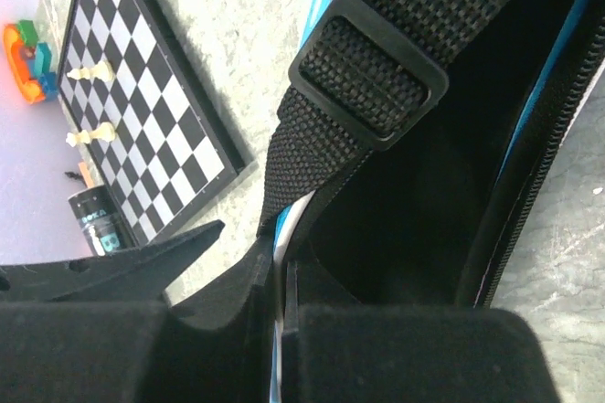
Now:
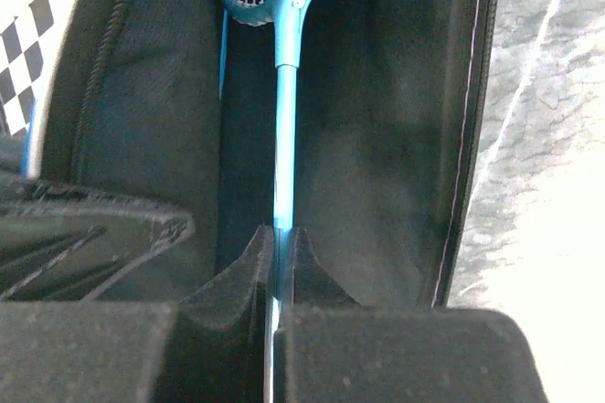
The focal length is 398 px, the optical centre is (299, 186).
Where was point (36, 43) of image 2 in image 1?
[127, 158]
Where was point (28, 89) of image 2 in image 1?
[132, 192]
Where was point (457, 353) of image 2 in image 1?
on the gripper
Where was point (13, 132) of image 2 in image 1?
[132, 225]
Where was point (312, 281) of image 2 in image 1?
on the gripper
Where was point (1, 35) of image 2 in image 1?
[105, 155]
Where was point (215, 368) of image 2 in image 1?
on the gripper
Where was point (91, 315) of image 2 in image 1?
on the gripper
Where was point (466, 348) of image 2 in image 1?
on the gripper
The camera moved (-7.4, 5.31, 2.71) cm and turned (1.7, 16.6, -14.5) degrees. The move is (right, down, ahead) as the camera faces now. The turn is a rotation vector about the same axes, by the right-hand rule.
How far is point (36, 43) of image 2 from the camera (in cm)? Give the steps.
Same point in image 1: (127, 158)
Lens distortion: small
Corrected for the turn = (127, 158) rotated by (-1.7, -16.6, 14.5) degrees = (-18, 99)
Shift in y = 99 - 43 = 56 px
Pixels from centre = 99 - 186 = -87 px
Depth = (focal length * move down - pixels from centre * move ahead) / shift = (398 * 5.31 - (-87) * 2.71) / 56 = (2113.38 - (-235.77)) / 56 = 2349.15 / 56 = 41.9 cm
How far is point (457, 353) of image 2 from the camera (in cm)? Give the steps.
Same point in image 1: it moves with the camera, so can't triangulate
Depth ≈ 3.1 cm
